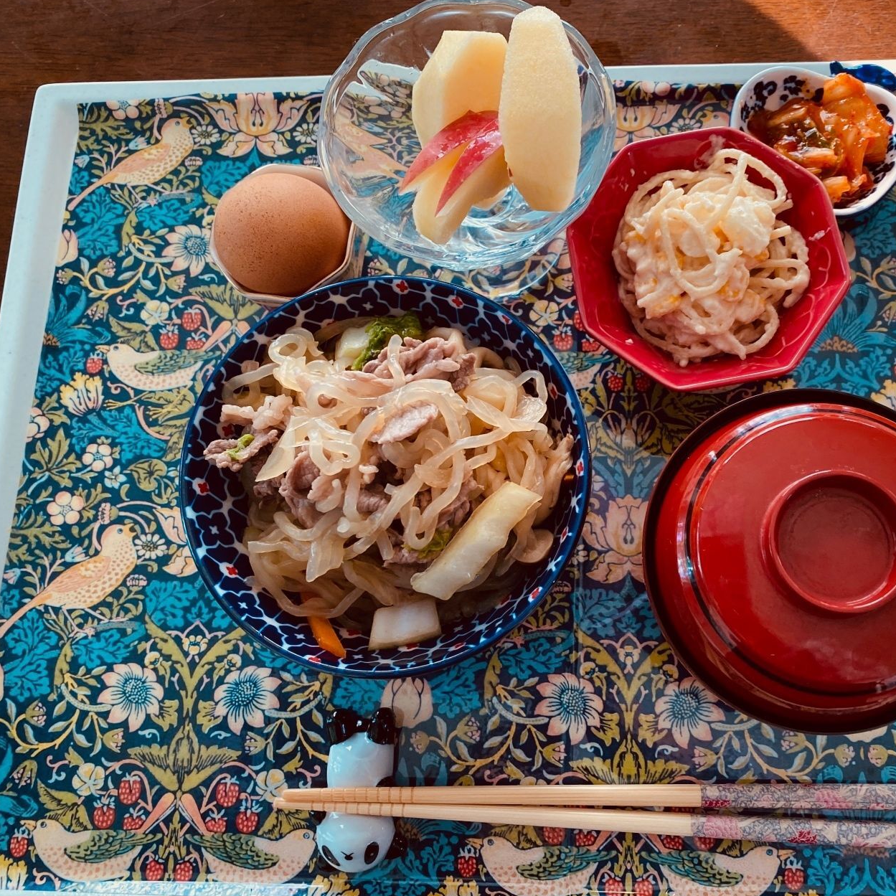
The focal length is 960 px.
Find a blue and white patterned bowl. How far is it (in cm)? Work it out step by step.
Position in the image: (228, 495)
Edges: (239, 620), (520, 324)
Apparent size = √((520 - 239)² + (620 - 324)²) = 408 px
Physical size ≈ 13.3 cm
Distance from the camera = focal length × physical size / apparent size = 960 × 13.3 / 408 = 31.3 cm
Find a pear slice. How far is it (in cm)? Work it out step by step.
Position in the image: (541, 110)
Edges: (536, 6), (546, 211)
Apparent size = √((546 - 536)² + (211 - 6)²) = 205 px
Physical size ≈ 6.3 cm
Distance from the camera = focal length × physical size / apparent size = 960 × 6.3 / 205 = 29.5 cm
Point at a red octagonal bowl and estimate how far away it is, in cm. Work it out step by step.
Position in the image: (605, 276)
Edges: (569, 232), (845, 288)
Apparent size = √((845 - 569)² + (288 - 232)²) = 282 px
Physical size ≈ 10.1 cm
Distance from the camera = focal length × physical size / apparent size = 960 × 10.1 / 282 = 34.4 cm
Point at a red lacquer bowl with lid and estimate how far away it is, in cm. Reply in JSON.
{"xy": [816, 560], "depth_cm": 26.5}
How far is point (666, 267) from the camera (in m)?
0.335
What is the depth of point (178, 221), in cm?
39.6
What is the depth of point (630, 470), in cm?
36.0
